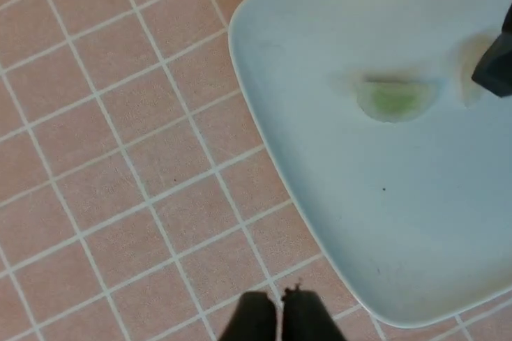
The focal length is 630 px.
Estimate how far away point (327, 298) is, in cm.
39.8
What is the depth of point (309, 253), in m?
0.40
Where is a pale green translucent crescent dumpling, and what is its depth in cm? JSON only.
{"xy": [395, 102], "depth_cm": 39.2}
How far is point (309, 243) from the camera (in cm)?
40.1
